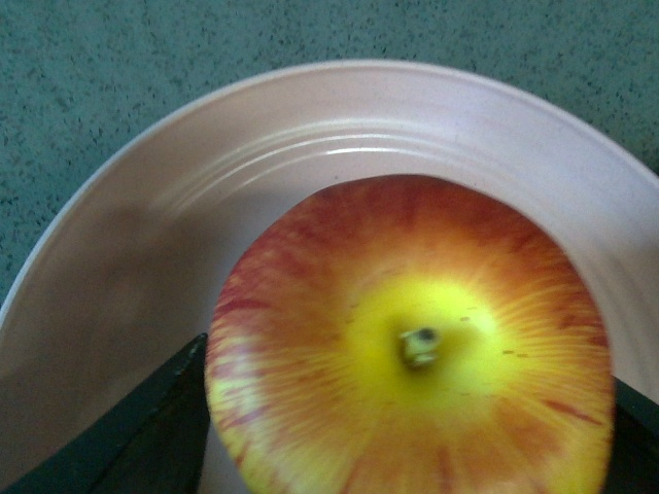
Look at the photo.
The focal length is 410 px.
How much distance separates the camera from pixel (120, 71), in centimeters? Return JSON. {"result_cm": 17.0}
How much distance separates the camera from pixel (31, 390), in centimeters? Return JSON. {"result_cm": 9.8}
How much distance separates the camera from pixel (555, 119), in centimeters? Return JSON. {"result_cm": 13.3}
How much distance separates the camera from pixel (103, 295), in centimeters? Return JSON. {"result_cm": 11.4}
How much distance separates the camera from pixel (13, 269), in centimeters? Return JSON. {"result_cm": 13.3}
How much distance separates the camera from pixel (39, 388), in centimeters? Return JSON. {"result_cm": 10.0}
